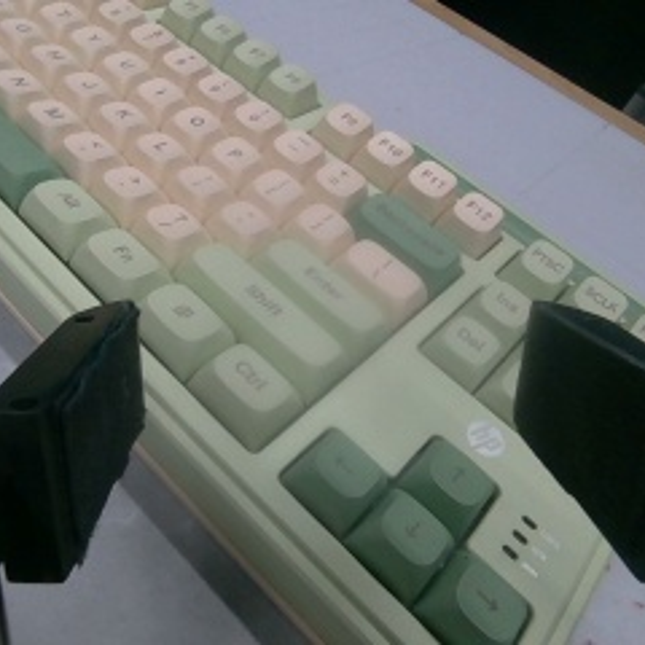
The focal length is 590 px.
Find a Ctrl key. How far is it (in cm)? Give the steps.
Location: (243, 391)
Endpoints: (212, 360), (281, 429)
Size in pixels = sqrt((281 - 212)^2 + (429 - 360)^2) = 98 px
Actual size ≈ 2.2 cm
Distance from the camera = focal length * actual size / size in pixels = 590 * 2.2 / 98 = 13.2 cm
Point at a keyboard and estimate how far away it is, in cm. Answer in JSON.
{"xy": [135, 162], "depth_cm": 17.9}
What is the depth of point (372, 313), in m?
0.157
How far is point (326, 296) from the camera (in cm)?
15.7
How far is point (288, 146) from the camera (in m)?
0.192
